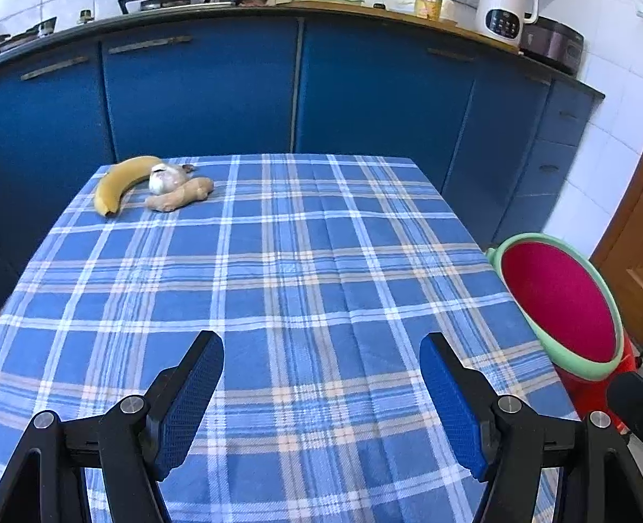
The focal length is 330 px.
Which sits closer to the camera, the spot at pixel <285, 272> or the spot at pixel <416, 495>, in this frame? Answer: the spot at pixel <416, 495>
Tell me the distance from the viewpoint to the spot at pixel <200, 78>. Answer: about 20.6 inches
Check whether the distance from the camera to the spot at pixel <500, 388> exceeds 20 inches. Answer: nope
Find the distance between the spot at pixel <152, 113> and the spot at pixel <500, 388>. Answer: about 26.6 inches
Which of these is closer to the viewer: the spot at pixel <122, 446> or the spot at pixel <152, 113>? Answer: the spot at pixel <122, 446>
